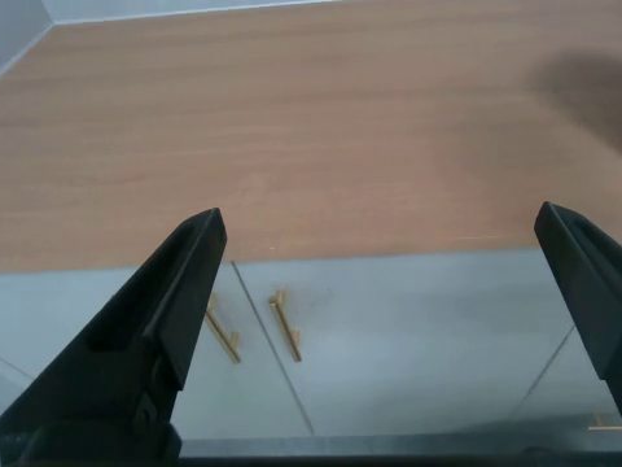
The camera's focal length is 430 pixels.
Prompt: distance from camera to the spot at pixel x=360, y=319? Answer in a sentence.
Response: The spot at pixel x=360, y=319 has a depth from the camera of 526 millimetres.

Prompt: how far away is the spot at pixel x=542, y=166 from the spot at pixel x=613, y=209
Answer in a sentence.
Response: The straight-line distance between the spot at pixel x=613, y=209 and the spot at pixel x=542, y=166 is 83 millimetres.

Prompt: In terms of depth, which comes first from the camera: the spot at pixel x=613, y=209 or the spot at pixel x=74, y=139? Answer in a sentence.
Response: Of the spot at pixel x=613, y=209 and the spot at pixel x=74, y=139, the shallower in depth is the spot at pixel x=613, y=209.

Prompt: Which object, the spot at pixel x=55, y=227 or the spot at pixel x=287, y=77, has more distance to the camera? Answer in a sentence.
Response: For the spot at pixel x=55, y=227 versus the spot at pixel x=287, y=77, the deeper object is the spot at pixel x=287, y=77.

